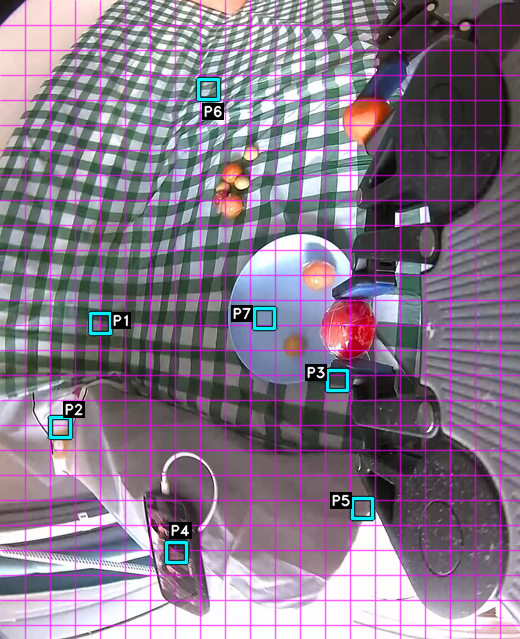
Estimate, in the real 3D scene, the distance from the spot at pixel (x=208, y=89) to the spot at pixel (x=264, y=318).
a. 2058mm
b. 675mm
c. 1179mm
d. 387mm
b. 675mm

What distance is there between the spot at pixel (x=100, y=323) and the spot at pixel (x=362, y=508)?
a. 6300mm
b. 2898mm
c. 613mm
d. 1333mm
c. 613mm

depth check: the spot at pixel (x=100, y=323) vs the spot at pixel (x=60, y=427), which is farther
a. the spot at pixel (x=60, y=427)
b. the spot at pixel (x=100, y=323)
b. the spot at pixel (x=100, y=323)

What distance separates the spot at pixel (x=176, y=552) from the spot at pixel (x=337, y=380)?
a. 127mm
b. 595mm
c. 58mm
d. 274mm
d. 274mm

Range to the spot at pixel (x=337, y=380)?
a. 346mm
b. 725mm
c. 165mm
a. 346mm

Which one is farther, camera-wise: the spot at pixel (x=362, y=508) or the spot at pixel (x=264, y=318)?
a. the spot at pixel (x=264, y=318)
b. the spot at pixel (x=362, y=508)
a. the spot at pixel (x=264, y=318)

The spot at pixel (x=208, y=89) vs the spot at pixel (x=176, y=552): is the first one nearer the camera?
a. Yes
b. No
b. No

